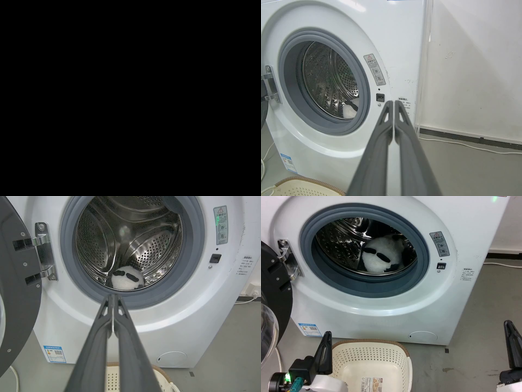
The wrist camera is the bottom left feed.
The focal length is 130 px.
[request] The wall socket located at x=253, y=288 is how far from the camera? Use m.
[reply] It's 1.025 m away.
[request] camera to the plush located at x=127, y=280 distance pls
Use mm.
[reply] I'd say 527 mm.
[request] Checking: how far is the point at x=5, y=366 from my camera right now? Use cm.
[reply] Close to 26.2 cm.
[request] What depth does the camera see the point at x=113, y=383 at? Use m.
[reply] That's 0.463 m.
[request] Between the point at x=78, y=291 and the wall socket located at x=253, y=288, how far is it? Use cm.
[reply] They're about 122.7 cm apart.
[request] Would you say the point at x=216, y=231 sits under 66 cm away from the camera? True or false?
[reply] True.
